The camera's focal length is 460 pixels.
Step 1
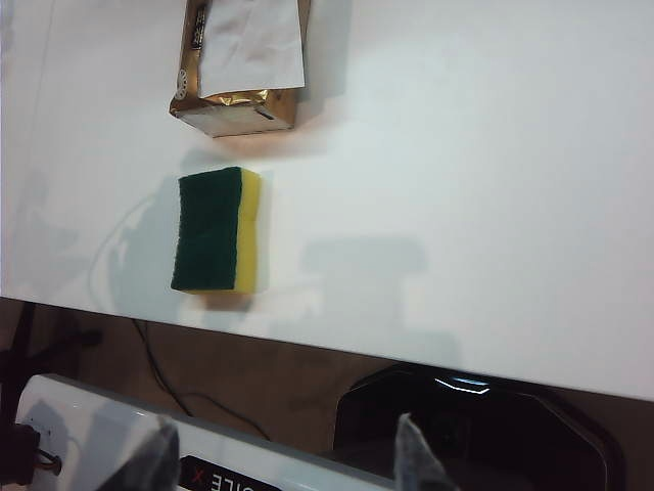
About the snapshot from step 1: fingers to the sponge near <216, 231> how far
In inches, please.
12.1 inches from the fingertips.
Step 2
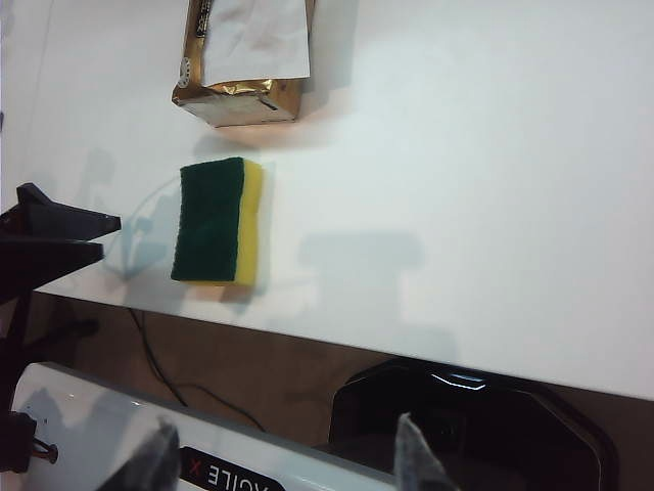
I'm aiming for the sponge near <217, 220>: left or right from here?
Going by the photo, left.
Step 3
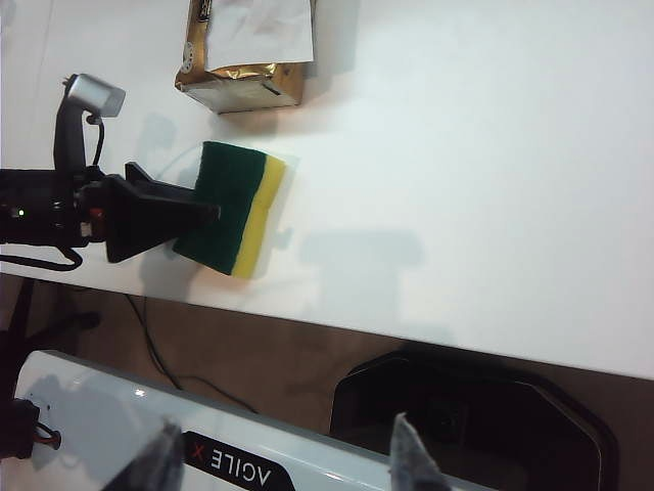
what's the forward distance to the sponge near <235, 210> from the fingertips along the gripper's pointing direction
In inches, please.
Still 10.6 inches.
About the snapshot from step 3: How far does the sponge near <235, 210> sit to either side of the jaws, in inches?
Best guess: 3.0 inches to the left.
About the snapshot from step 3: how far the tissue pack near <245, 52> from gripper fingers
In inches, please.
Estimated at 12.6 inches.
